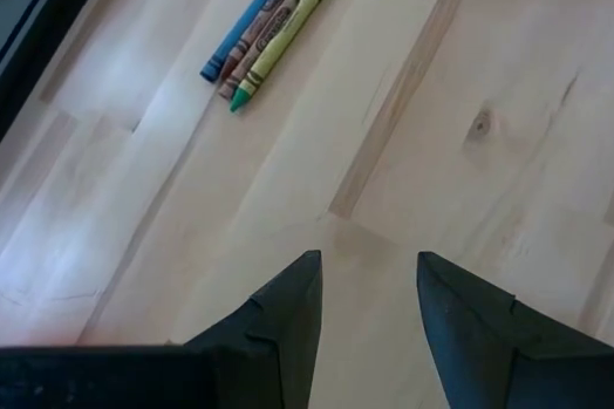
**If the image were rotated a full 360 degrees, which side would the blue crayon @ (x=211, y=69) be on, right or left?**
Left

**Mirror this picture across its vertical midline: is the blue crayon @ (x=211, y=69) now left or right of centre?**
Right

